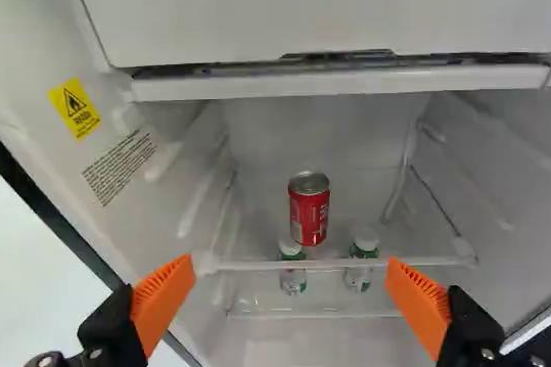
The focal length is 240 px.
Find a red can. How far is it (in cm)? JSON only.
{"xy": [309, 192], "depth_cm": 32.3}
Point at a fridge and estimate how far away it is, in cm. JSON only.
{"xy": [150, 94], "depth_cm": 19.7}
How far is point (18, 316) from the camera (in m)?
0.69
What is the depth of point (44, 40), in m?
0.14
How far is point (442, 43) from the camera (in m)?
0.17
